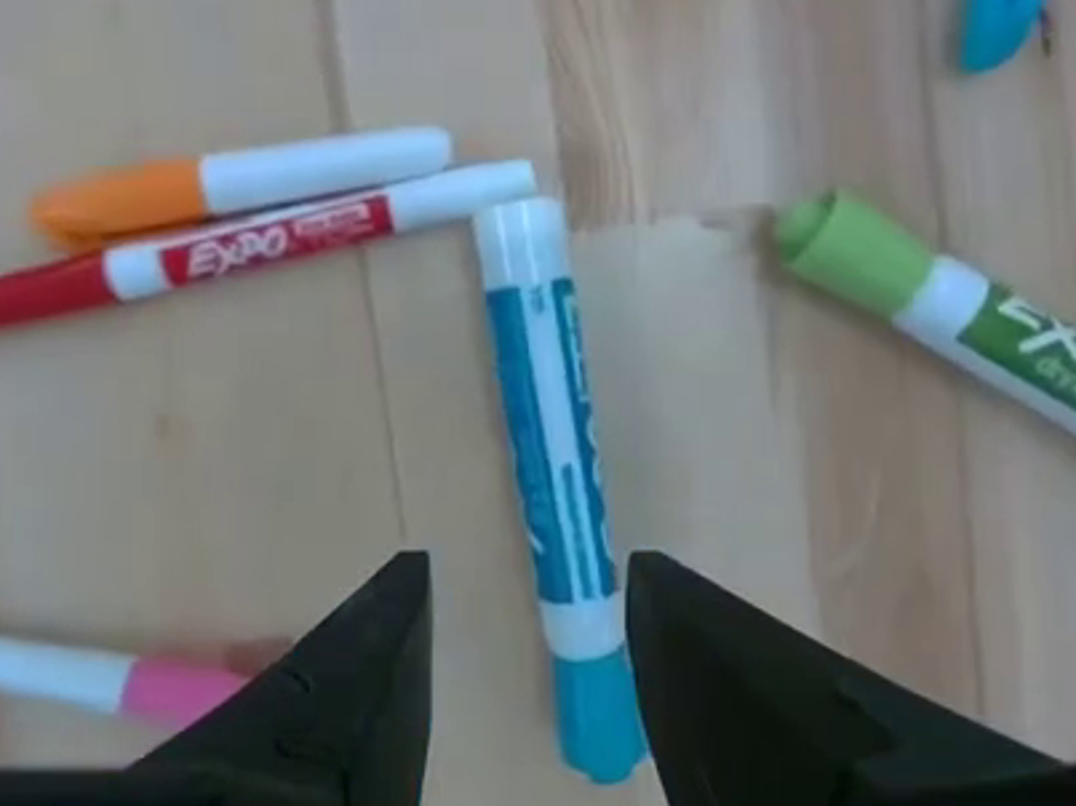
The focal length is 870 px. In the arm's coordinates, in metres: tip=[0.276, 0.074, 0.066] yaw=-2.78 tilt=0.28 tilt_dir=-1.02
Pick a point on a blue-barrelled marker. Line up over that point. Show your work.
Blue-barrelled marker: pixel (551, 484)
Where the gripper would land: (516, 495)
Error right in the image ≈ 0.007 m
Error up in the image ≈ 0.003 m
Image right, in the arm's axes = (cos(yaw), sin(yaw)) = (cos(-2.78), sin(-2.78)) = (-0.935, -0.354)
Image up, in the arm's axes = (-sin(yaw), cos(yaw)) = (0.354, -0.935)
Move = error right * image right + error up * image up = 0.007 * (-0.935, -0.354) + 0.003 * (0.354, -0.935) = (-0.005, -0.005) m
Target = tip + move = (0.276, 0.074) + (-0.005, -0.005) = (0.271, 0.069) m
Distance to move = sqrt((-0.005)^2 + (-0.005)^2) = 0.007 m
Lined up before the move (within 0.02 m)? 0.007 < 0.02, so yes
